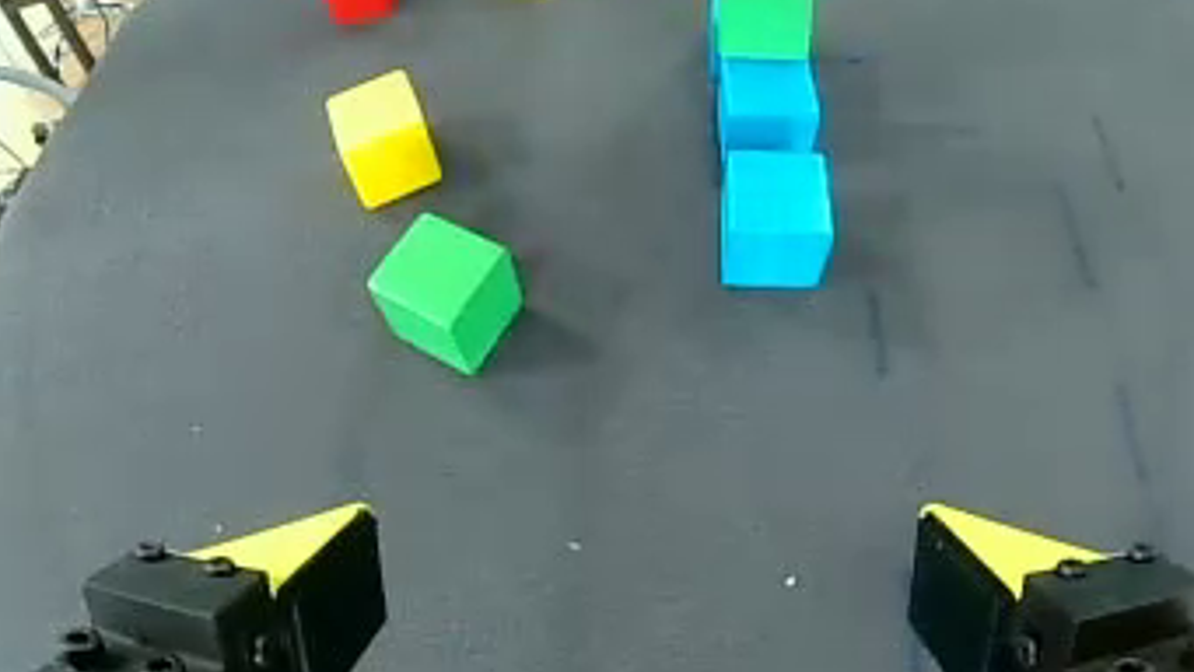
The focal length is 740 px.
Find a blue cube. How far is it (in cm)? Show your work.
Location: (772, 194)
Edges: (777, 152), (777, 288)
Size in pixels = 288 - 152 = 136 px
Actual size ~ 4.1 cm
Depth = focal length * actual size / size in pixels = 740 * 4.1 / 136 = 22.3 cm
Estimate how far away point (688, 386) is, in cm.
21.0
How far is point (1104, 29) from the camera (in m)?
0.312
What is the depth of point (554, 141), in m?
0.263
